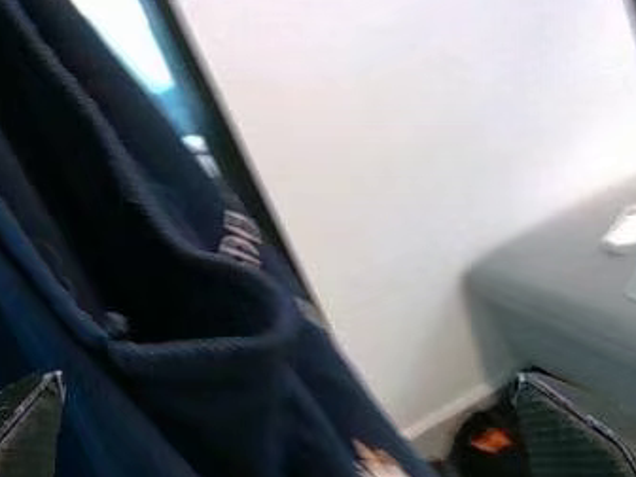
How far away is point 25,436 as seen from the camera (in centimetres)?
8.7

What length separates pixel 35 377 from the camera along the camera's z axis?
3.89 inches

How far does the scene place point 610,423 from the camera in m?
0.095

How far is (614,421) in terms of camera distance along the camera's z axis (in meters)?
0.095
